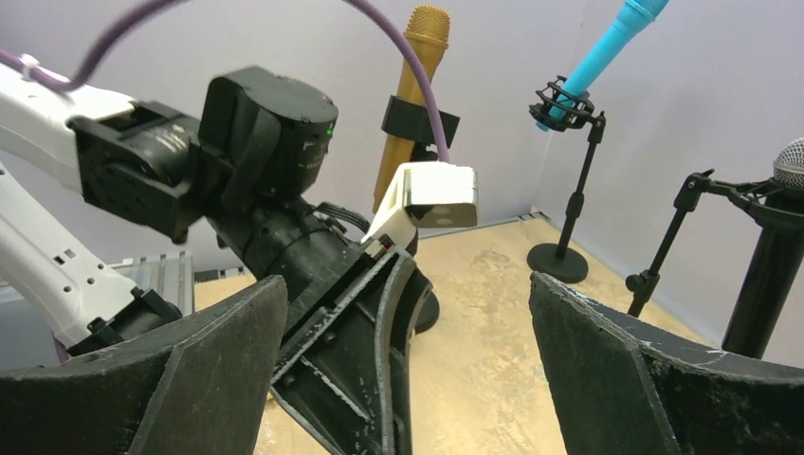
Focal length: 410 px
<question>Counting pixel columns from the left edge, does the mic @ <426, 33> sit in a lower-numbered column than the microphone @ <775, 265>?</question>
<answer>yes</answer>
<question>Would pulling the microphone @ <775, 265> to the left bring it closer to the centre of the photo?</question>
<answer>yes</answer>
